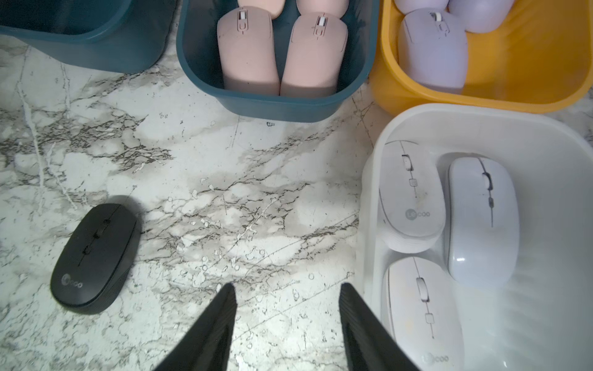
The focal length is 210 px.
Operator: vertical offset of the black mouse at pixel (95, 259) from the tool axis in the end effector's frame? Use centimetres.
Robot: down 5.7cm
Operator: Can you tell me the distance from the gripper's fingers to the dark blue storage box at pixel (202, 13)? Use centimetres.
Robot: 24.3cm
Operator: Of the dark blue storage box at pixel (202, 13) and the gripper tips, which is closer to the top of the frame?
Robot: the dark blue storage box at pixel (202, 13)
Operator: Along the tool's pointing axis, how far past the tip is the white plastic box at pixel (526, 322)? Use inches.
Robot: 2.0in
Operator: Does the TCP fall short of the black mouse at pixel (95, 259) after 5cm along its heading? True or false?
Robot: true
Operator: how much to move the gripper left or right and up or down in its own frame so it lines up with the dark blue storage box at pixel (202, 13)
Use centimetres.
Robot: left 8.7cm and up 13.4cm
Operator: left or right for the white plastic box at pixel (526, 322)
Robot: right
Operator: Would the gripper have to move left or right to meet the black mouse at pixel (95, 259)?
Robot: left
